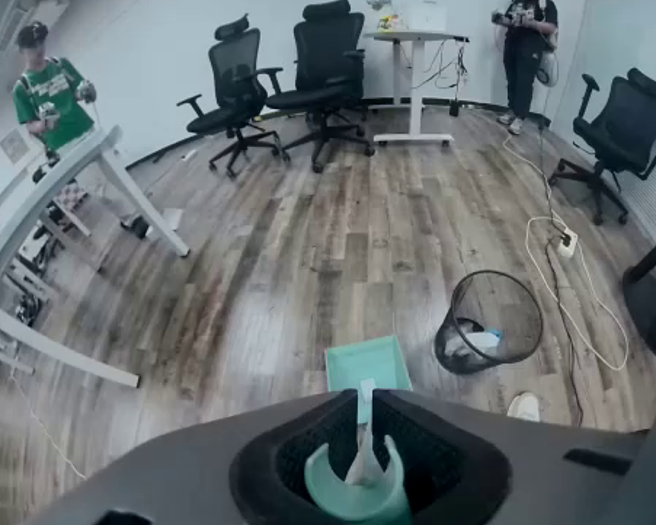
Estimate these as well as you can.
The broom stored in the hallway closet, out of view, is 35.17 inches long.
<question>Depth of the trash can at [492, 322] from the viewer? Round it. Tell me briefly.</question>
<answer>Roughly 56 centimetres from the viewpoint.</answer>
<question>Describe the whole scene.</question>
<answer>This is a room with a wood-look floor, white walls, black office chairs and white-legged tables. Two people stand toward the back, one in a green shirt on the left and one in dark clothes on the right. In the foreground are a teal dustpan, a mesh bin and some cables on the floor.</answer>
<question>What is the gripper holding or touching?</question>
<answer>A teal dustpan's handle</answer>
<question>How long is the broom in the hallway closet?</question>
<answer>The broom in the hallway closet is 35.17 inches long.</answer>
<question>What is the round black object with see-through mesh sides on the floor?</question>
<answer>It is a mesh trash can with some litter inside.</answer>
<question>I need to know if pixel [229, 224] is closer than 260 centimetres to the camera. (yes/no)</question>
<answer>Yes</answer>
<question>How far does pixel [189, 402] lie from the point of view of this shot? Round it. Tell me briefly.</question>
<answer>The depth is 66 centimetres.</answer>
